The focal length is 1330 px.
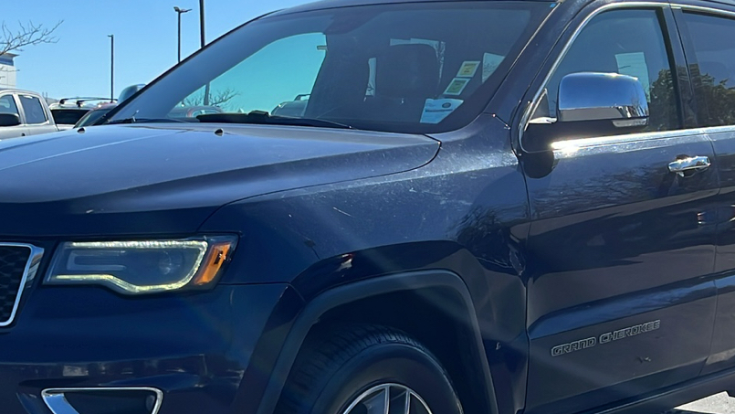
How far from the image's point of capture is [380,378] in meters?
3.45

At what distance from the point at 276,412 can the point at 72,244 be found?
0.64 metres

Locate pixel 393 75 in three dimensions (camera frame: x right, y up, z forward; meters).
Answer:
(0.09, 0.43, 4.43)

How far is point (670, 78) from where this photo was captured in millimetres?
4826

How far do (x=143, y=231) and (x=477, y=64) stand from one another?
5.14 ft

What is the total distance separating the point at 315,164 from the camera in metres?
3.50

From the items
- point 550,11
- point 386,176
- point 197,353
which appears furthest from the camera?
point 550,11

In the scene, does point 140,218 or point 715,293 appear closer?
point 140,218

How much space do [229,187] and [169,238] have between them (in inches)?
9.5

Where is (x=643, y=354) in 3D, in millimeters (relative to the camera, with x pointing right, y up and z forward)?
(913, -488, 4405)

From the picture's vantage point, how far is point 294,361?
3.24 meters

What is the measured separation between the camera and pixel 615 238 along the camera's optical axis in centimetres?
423

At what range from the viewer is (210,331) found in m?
3.03

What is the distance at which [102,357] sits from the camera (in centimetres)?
296

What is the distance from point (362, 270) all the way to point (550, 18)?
1.40 meters

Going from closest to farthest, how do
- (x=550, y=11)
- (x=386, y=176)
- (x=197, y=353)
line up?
(x=197, y=353)
(x=386, y=176)
(x=550, y=11)

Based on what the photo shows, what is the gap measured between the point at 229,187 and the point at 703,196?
2052 mm

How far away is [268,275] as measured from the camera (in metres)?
3.14

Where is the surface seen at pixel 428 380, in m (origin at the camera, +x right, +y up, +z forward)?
(0.17, -0.47, 3.60)

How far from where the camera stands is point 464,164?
3797mm

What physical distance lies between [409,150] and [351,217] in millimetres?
410

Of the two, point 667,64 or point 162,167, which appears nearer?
point 162,167
